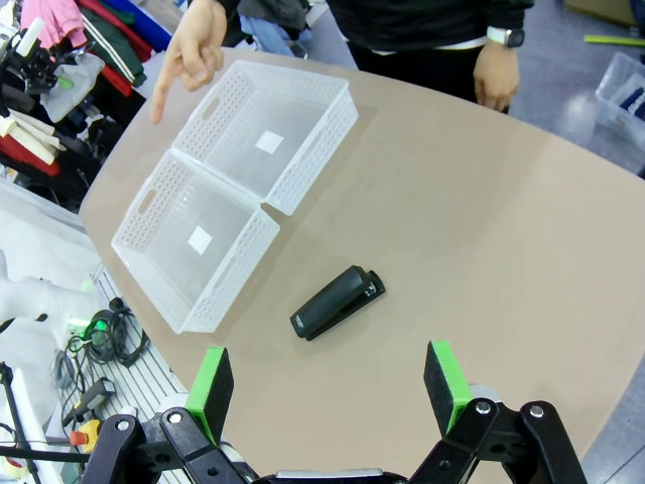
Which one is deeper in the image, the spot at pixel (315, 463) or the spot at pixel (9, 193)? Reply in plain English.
For the spot at pixel (9, 193) versus the spot at pixel (315, 463), the deeper object is the spot at pixel (9, 193).

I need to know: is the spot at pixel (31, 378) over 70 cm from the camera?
Yep.

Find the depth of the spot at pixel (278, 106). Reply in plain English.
From where the picture was taken, the spot at pixel (278, 106) is about 64 cm away.

